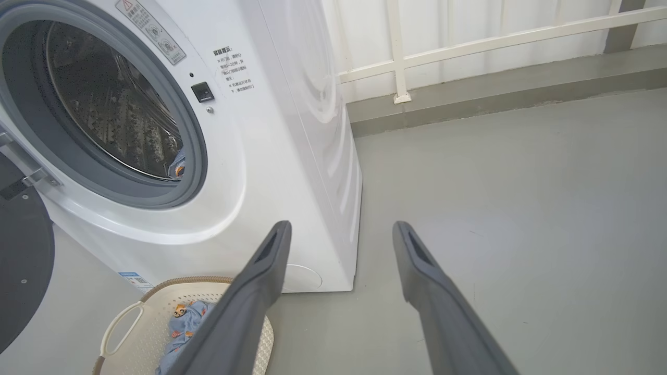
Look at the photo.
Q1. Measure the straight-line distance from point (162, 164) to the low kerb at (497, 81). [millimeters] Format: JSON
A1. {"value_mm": 1129}

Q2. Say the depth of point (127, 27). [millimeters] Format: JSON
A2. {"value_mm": 260}

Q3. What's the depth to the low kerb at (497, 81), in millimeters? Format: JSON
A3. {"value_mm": 961}

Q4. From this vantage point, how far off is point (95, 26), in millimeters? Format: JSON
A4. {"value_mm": 259}

